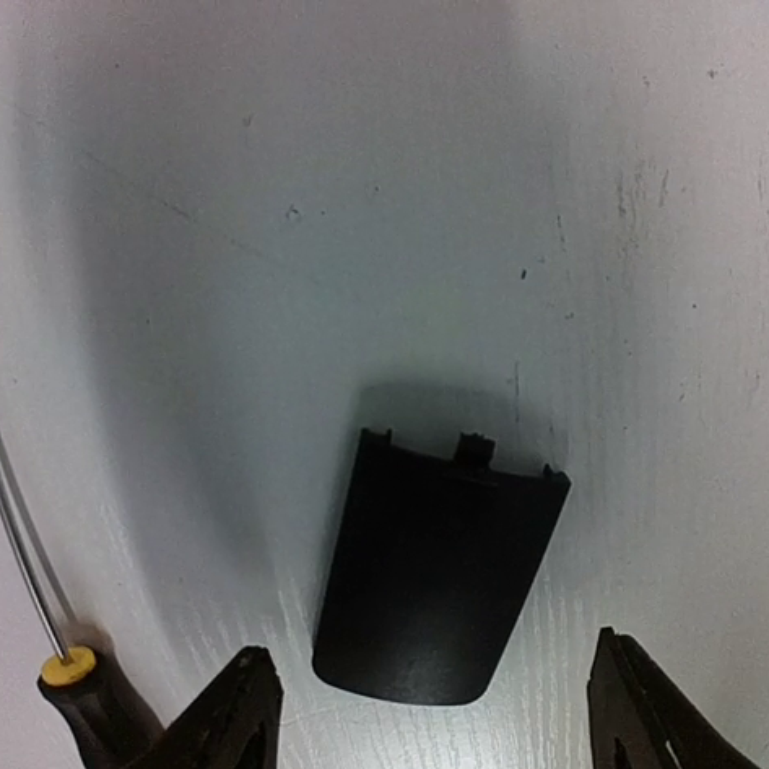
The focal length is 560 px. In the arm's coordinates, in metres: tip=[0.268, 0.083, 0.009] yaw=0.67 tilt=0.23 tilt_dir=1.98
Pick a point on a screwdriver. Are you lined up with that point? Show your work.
Screwdriver: pixel (82, 682)
Spot straight below the gripper: (427, 642)
Error right in the image ≈ -0.077 m
Error up in the image ≈ -0.012 m
Image right, in the arm's axes = (cos(yaw), sin(yaw)) = (cos(0.67), sin(0.67)) = (0.784, 0.621)
Image up, in the arm's axes = (-sin(yaw), cos(yaw)) = (-0.621, 0.784)
Move = error right × image right + error up × image up = -0.077 × (0.784, 0.621) + (-0.012) × (-0.621, 0.784) = (-0.053, -0.057) m
New position = tip + move = (0.268, 0.083) + (-0.053, -0.057) = (0.215, 0.026) m
Length of the move = √((-0.053)² + (-0.057)²) = 0.078 m
Lined up (within 0.02 m)? 0.078 ≥ 0.02, so no
